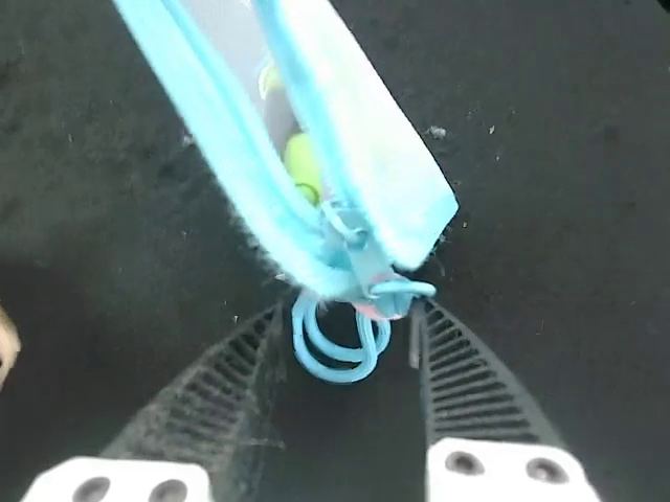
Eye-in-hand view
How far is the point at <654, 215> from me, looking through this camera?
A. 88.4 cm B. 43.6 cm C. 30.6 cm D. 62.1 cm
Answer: C.
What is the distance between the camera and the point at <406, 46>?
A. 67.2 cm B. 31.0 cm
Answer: B.
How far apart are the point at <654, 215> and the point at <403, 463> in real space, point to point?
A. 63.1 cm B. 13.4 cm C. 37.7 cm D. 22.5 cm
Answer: D.
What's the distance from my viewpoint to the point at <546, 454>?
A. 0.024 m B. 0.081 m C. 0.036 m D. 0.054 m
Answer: B.
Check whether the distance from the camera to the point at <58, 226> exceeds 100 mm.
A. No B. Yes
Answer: B.
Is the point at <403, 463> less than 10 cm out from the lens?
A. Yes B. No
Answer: B.
